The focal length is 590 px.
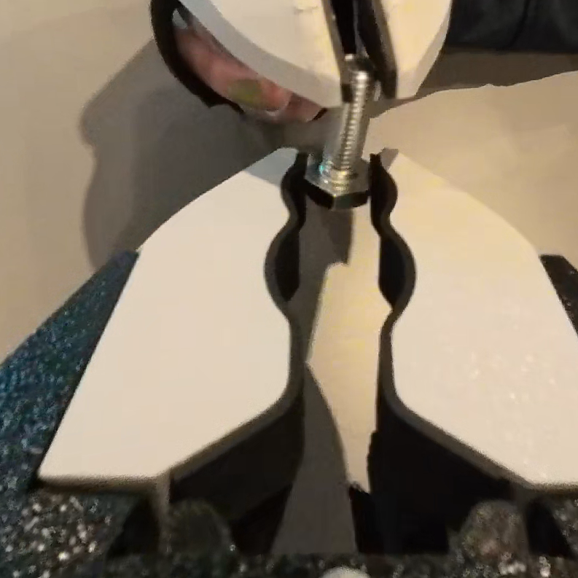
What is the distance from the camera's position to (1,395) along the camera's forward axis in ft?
0.257

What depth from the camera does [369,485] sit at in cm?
19.2

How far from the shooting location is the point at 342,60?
0.093 m

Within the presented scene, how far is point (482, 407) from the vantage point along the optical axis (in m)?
0.072

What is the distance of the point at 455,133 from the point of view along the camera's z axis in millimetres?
244

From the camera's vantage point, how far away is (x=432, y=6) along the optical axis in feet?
0.321

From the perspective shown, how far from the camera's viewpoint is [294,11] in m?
0.094

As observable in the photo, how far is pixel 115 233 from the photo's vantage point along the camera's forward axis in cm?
22.7

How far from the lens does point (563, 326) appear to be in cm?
8.1
